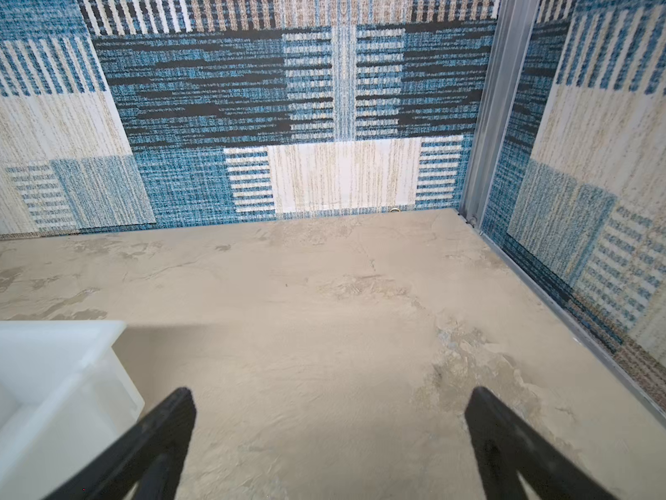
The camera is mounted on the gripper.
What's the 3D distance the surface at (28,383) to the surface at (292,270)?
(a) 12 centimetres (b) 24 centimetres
b
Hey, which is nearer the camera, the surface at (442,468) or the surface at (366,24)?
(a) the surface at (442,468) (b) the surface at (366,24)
a
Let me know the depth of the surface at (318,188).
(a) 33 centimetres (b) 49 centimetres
b
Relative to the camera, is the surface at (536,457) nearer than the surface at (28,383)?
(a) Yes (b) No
a
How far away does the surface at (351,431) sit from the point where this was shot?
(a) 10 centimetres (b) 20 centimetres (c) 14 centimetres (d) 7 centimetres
b
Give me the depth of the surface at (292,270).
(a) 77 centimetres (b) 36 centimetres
b
